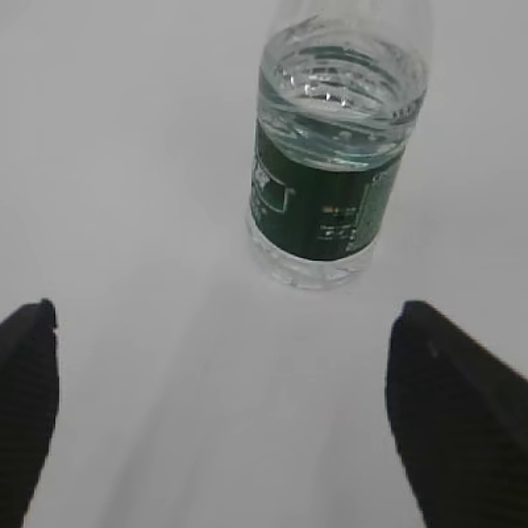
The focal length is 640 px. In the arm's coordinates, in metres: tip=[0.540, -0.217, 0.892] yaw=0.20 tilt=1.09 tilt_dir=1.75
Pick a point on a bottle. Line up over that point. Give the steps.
Bottle: pixel (336, 148)
Going straight down, the gripper lands at: (198, 500)
Error right in the picture ≈ 0.045 m
Error up in the picture ≈ 0.094 m
Picture right, in the arm's axes = (cos(yaw), sin(yaw)) = (cos(0.20), sin(0.20)) = (0.980, 0.199)
Picture up, in the arm's axes = (-sin(yaw), cos(yaw)) = (-0.199, 0.980)
Move = error right × picture right + error up × picture up = 0.045 × (0.980, 0.199) + 0.094 × (-0.199, 0.980) = (0.025, 0.101) m
Target = tip + move = (0.540, -0.217) + (0.025, 0.101) = (0.565, -0.116) m
Length of the move = √(0.025² + 0.101²) = 0.104 m
Lined up before moving (within 0.02 m)? 0.104 ≥ 0.02, so no
